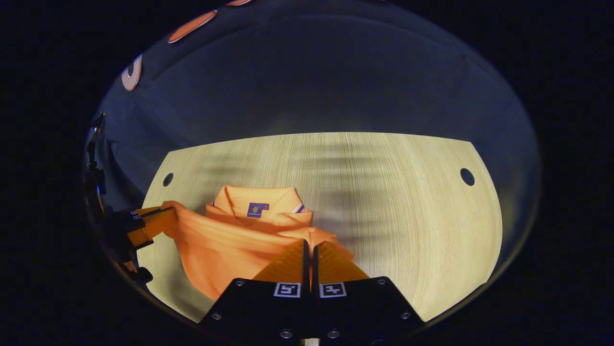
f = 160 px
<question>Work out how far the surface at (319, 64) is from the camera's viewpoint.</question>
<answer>18.4 centimetres</answer>
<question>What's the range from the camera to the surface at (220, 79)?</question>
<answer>20.2 centimetres</answer>
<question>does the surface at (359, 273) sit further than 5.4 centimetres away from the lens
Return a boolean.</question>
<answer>true</answer>
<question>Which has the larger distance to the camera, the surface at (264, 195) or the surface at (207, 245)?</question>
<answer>the surface at (264, 195)</answer>
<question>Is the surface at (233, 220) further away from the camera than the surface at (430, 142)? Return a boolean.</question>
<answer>false</answer>
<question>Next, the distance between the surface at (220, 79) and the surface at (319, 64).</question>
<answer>18.7 centimetres</answer>
